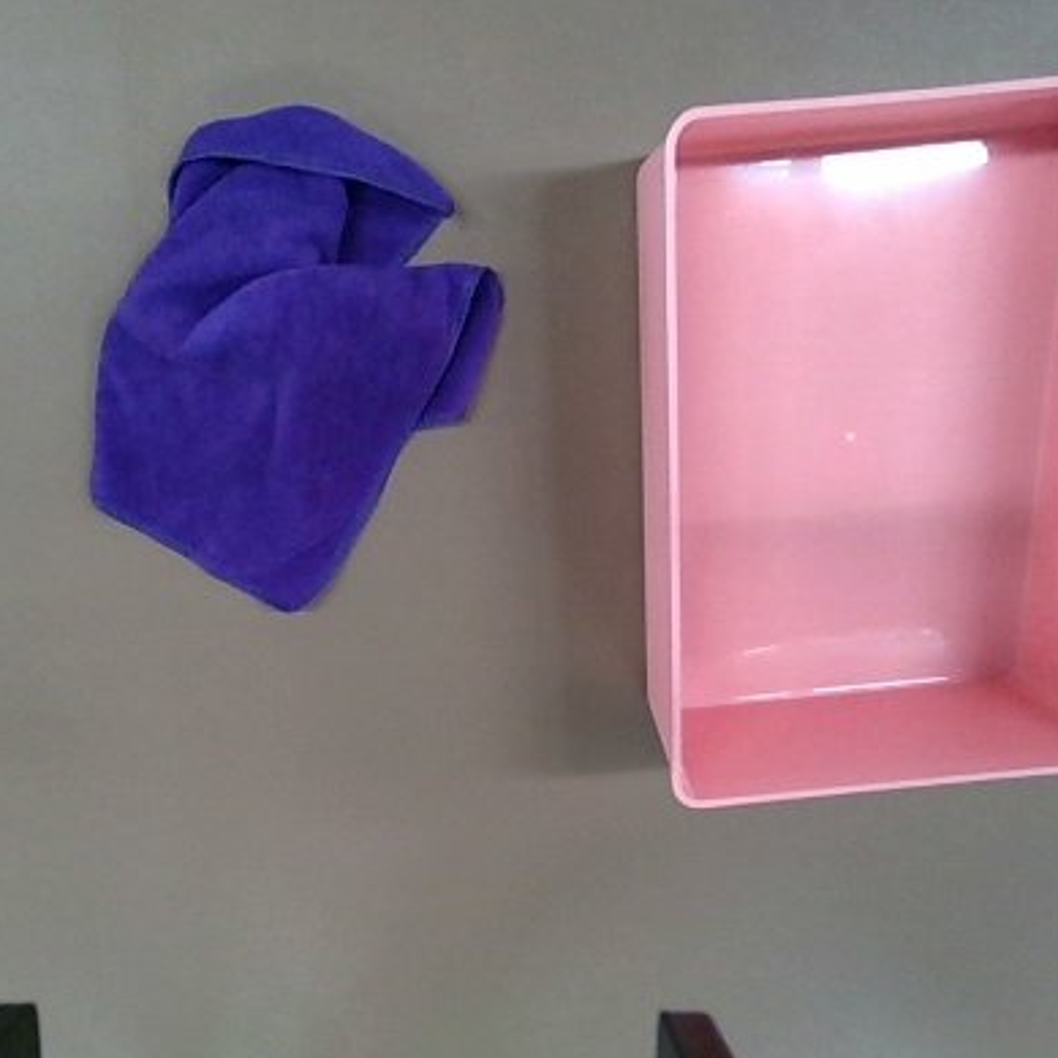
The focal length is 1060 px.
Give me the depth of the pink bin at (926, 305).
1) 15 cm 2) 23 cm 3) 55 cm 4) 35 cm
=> 3
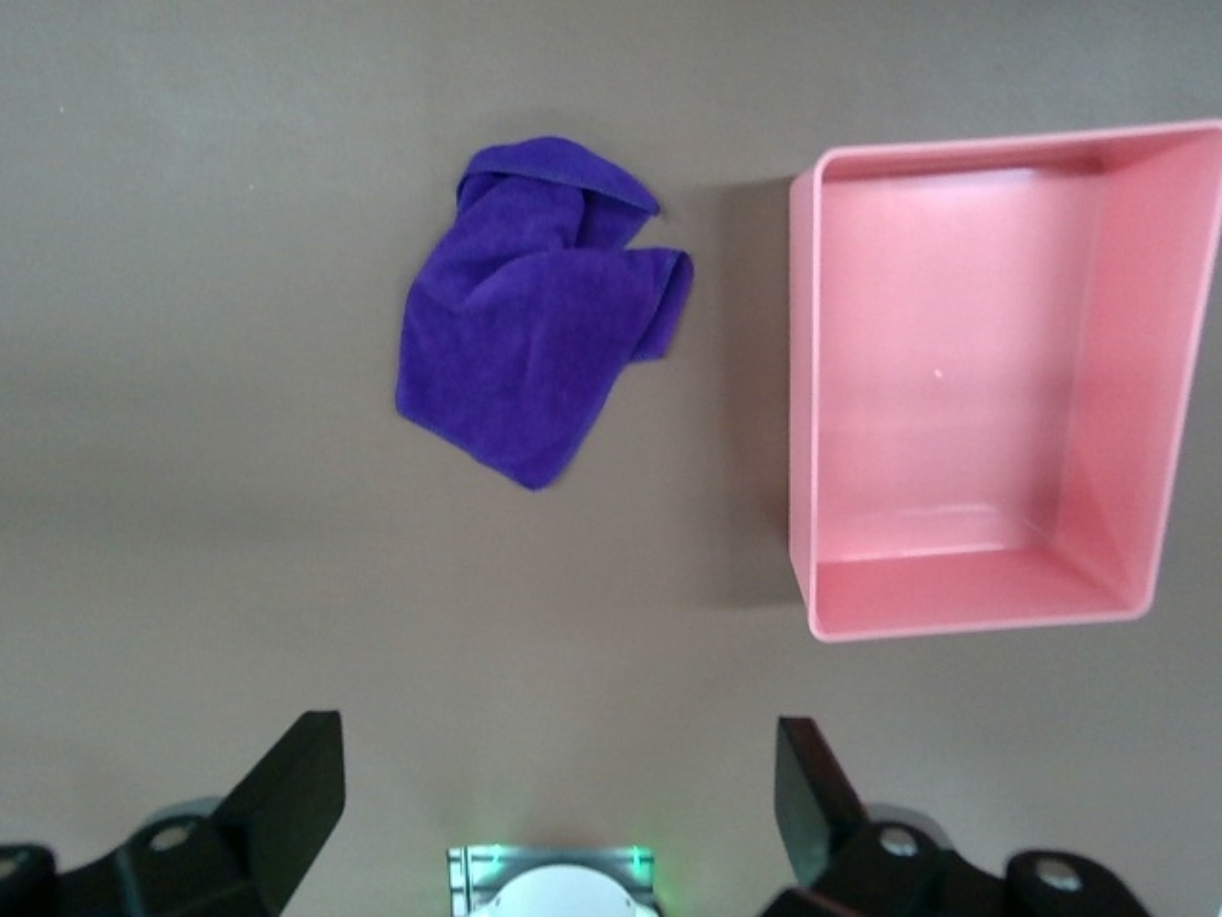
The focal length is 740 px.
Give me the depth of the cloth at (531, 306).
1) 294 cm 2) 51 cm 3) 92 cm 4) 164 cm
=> 2
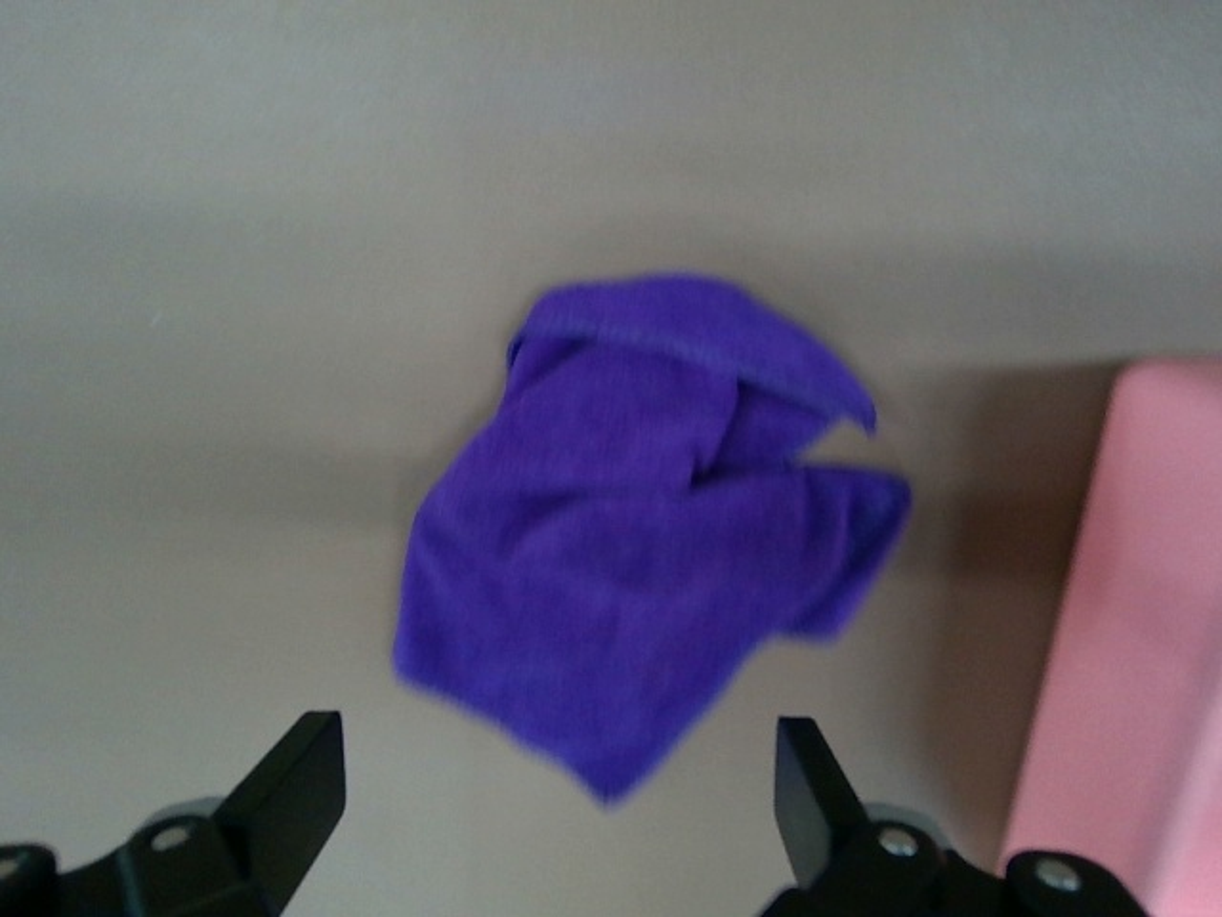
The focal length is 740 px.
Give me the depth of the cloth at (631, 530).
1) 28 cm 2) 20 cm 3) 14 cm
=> 1
